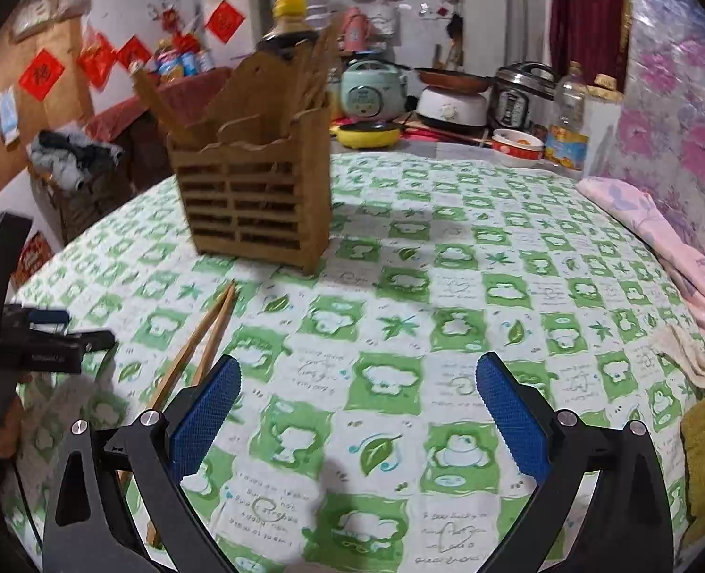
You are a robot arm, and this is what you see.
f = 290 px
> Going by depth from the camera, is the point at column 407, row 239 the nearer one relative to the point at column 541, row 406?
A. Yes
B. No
B
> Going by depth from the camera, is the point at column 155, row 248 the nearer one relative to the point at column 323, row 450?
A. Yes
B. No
B
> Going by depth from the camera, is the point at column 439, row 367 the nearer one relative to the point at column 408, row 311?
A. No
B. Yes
B
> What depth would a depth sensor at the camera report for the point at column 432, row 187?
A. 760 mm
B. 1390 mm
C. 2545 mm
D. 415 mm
D
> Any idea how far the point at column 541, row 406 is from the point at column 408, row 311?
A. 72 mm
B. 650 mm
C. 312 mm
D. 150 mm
D
